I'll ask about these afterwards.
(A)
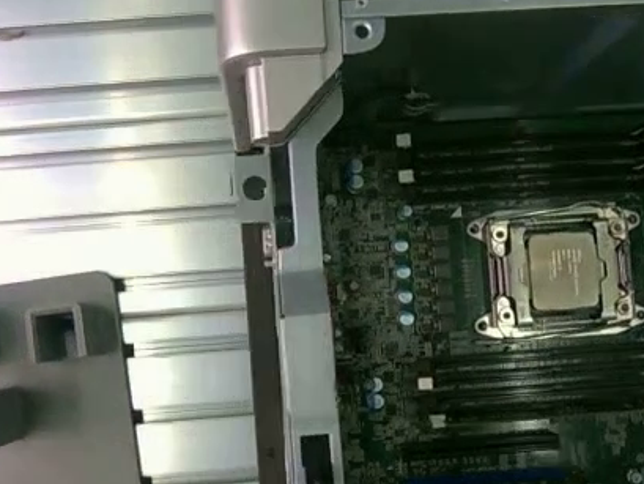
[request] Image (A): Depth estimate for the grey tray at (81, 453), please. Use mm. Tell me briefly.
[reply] The depth is 345 millimetres.
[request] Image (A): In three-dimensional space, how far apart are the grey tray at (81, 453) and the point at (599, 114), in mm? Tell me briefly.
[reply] Best guess: 362 millimetres.
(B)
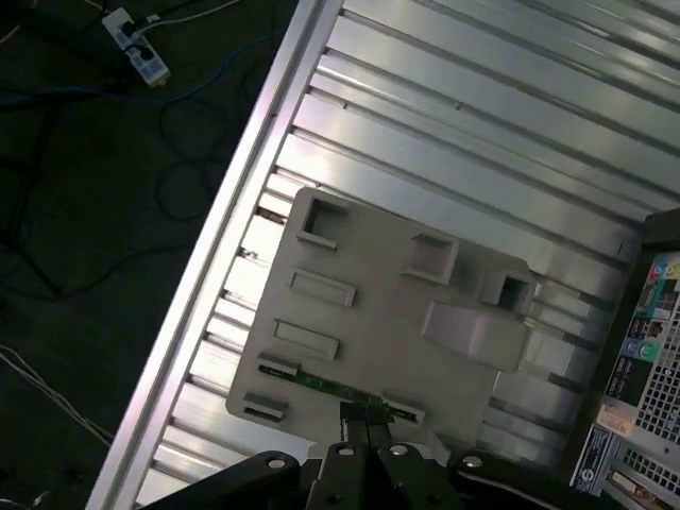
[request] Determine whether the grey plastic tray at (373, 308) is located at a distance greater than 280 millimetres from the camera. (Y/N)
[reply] Y
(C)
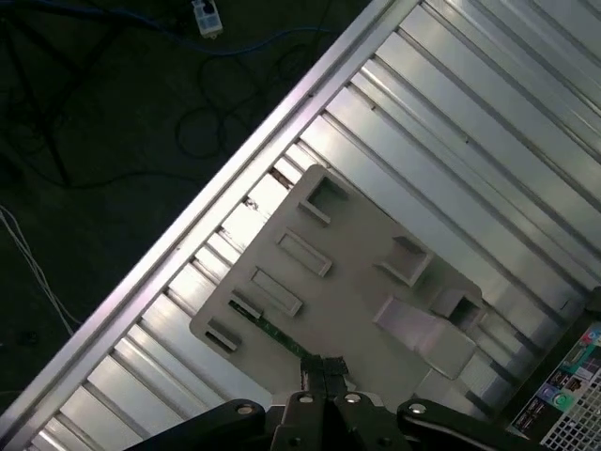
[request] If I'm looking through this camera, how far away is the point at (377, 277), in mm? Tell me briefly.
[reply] Around 366 millimetres.
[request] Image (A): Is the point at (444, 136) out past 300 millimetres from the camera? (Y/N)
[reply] Y
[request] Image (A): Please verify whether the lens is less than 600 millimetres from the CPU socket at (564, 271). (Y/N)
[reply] Y
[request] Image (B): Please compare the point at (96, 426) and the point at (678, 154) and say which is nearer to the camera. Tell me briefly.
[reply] The point at (678, 154), by the look of it.
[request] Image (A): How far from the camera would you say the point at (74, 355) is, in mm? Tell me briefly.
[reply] Estimated at 344 millimetres.
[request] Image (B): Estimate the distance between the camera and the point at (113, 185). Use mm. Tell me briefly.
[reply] Depth: 1176 millimetres.
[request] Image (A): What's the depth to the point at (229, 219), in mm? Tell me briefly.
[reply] 376 millimetres.
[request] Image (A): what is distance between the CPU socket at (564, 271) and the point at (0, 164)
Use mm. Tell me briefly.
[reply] It comes to 339 millimetres.
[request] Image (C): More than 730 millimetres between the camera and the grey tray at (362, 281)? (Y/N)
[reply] N
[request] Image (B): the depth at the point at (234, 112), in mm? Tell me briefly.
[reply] Close to 1198 millimetres.
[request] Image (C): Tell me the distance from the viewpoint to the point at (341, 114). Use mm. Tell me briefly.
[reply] About 379 millimetres from the camera.
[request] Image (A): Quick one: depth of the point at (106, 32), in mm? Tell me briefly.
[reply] 385 millimetres, roughly.
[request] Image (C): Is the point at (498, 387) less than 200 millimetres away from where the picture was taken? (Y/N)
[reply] N
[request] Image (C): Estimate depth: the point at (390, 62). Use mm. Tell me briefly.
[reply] It's roughly 382 millimetres from the lens.
